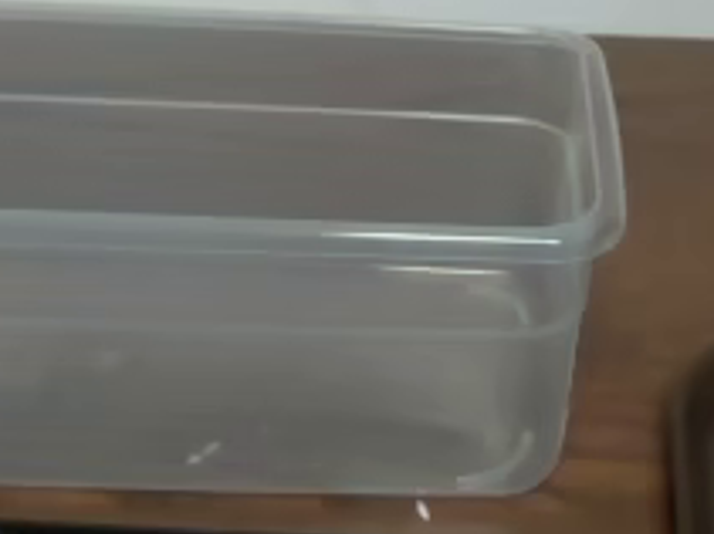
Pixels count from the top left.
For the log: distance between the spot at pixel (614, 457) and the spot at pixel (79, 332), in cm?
16.0 cm.
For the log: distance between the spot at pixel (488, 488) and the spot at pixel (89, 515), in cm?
11.3 cm.
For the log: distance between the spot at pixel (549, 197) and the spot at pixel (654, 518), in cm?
11.4 cm.
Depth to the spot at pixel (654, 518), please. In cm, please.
31.6 cm.
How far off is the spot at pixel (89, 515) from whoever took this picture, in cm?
33.2 cm.
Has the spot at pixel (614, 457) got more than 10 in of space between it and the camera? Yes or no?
Yes.
